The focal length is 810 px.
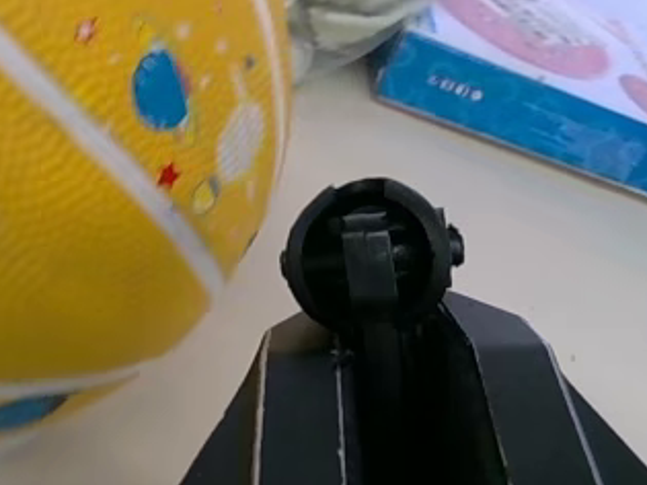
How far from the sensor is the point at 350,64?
0.460 meters

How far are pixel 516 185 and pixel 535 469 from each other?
0.384 metres

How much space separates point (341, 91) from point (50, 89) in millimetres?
319

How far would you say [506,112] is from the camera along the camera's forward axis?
1.456 feet

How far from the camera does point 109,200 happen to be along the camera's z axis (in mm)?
137

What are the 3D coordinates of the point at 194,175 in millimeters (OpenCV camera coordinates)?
(-24, -12, 151)

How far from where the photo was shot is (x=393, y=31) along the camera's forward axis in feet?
1.365

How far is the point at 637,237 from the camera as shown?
453 millimetres

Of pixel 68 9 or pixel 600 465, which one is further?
pixel 68 9

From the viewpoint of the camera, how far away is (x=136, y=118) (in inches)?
5.38

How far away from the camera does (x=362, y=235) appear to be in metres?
0.089

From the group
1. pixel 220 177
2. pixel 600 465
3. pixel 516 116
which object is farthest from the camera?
pixel 516 116

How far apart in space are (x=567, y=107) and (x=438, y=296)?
38.2cm

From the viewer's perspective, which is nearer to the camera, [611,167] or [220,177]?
[220,177]

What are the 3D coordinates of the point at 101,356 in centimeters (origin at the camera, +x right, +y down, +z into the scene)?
(-4.3, 2.2, 15.5)

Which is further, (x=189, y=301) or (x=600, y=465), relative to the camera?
(x=189, y=301)

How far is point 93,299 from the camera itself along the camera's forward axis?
0.144 meters

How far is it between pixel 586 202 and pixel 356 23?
0.542 feet

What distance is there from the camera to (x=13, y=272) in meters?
0.131

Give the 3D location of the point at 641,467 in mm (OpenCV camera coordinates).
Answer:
(27, 19, 68)

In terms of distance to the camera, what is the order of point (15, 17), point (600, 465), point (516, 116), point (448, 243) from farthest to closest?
point (516, 116), point (15, 17), point (448, 243), point (600, 465)

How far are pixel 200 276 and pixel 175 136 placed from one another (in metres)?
0.034

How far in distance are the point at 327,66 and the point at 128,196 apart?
29.2cm
